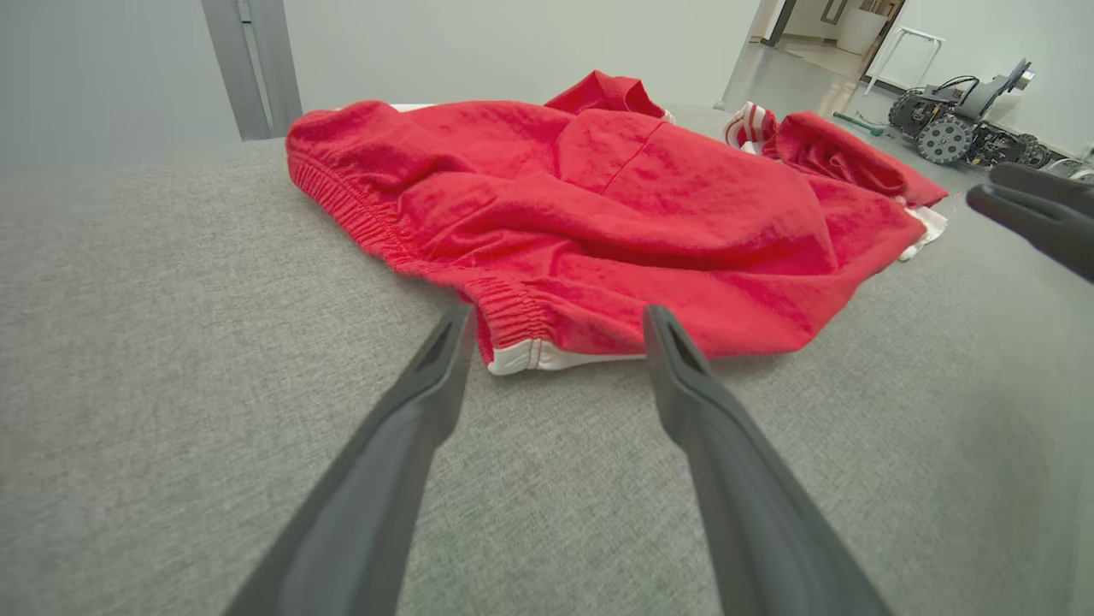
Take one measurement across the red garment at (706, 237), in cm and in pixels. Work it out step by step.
Real span ≈ 28.2 cm
Edges: (353, 237), (917, 237)
Span in pixels = 917 - 353 = 564 px
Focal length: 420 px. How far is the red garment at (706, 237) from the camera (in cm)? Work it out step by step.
Depth = focal length × real span / span in pixels = 420 × 28.2 / 564 = 21.0 cm
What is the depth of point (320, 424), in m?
0.133
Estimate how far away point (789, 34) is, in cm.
371.2
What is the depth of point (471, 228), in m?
0.185
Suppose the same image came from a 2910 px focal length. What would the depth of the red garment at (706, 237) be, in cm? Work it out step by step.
Depth = focal length × real span / span in pixels = 2910 × 28.2 / 564 = 145.5 cm
